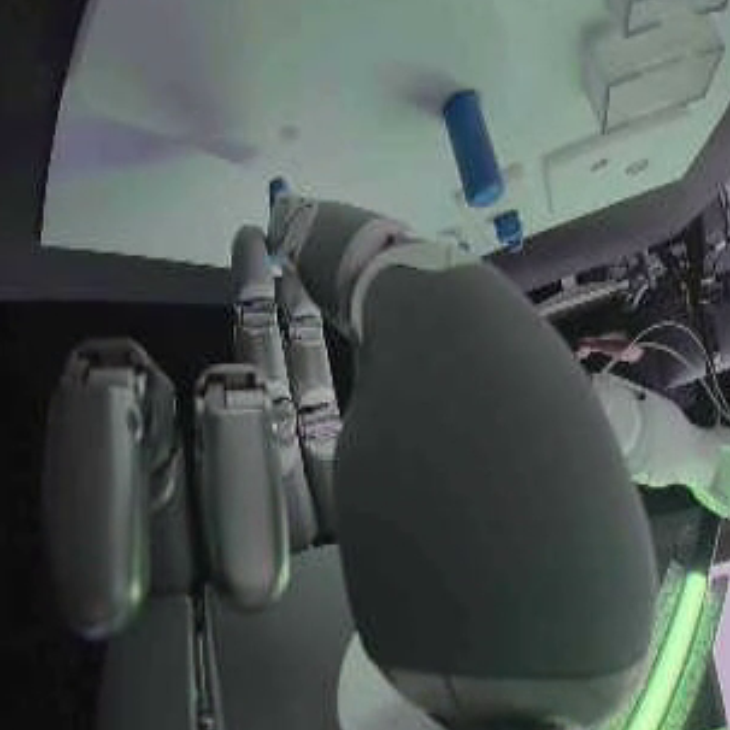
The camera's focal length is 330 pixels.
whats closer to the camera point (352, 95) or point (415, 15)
Point (415, 15).

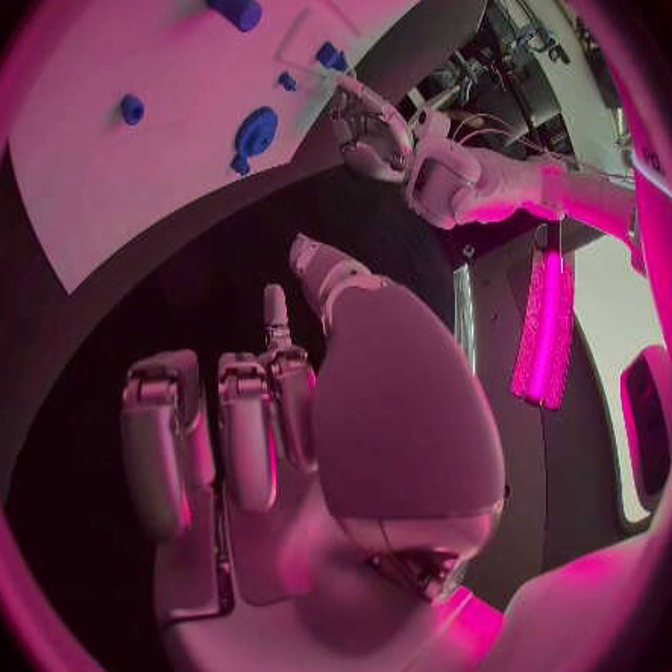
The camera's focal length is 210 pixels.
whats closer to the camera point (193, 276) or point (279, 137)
Point (279, 137).

